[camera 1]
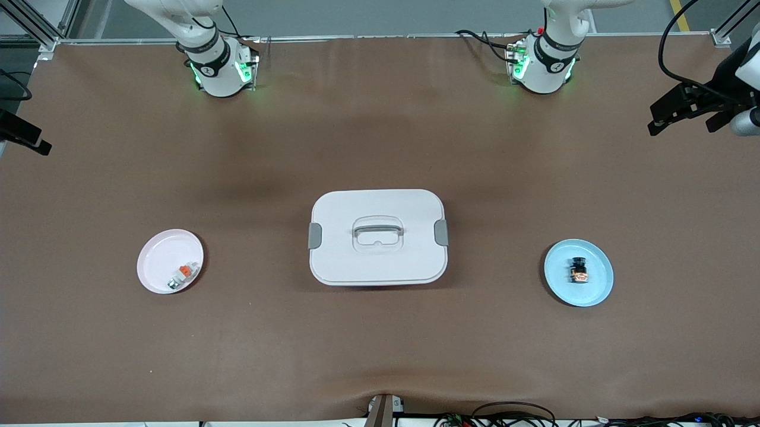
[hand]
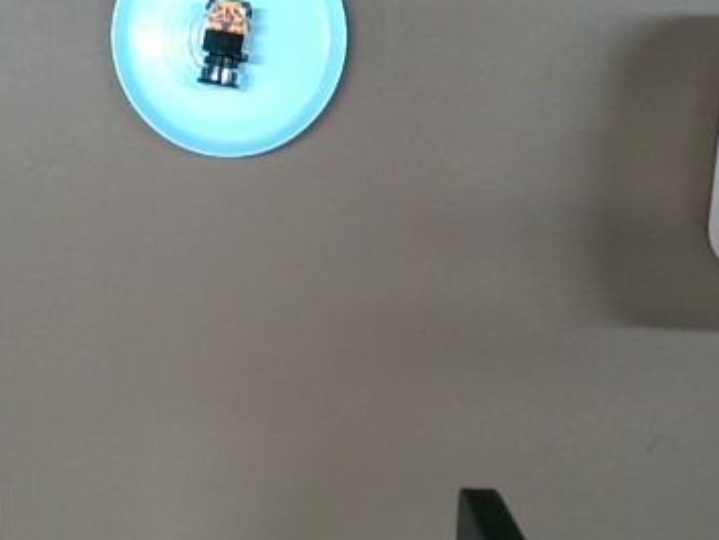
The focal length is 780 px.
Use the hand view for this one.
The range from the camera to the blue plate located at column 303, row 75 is 62.2 cm.
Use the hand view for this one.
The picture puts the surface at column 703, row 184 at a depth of 67.6 cm.
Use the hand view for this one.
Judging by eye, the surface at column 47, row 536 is 69.3 cm from the camera.
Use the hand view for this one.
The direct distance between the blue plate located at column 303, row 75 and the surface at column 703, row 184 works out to 34.5 cm.
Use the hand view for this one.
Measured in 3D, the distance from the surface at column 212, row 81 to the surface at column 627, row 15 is 33.7 cm.
